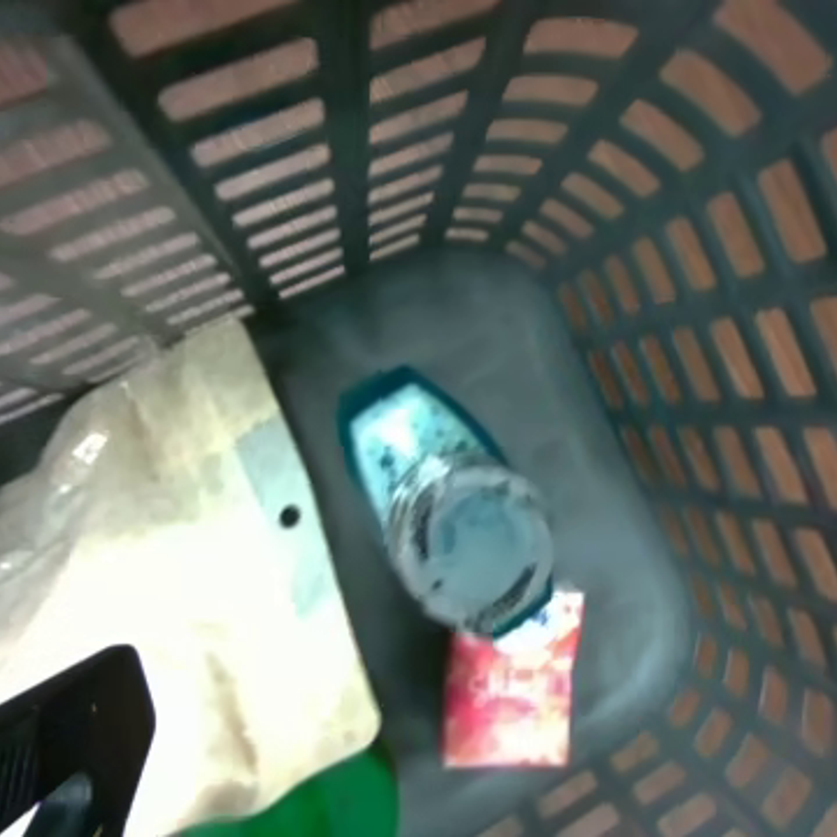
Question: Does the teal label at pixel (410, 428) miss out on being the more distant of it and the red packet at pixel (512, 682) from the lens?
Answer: Yes

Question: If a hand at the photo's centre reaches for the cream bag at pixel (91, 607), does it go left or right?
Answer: Left

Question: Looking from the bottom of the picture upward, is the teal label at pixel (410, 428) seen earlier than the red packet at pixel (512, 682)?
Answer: No

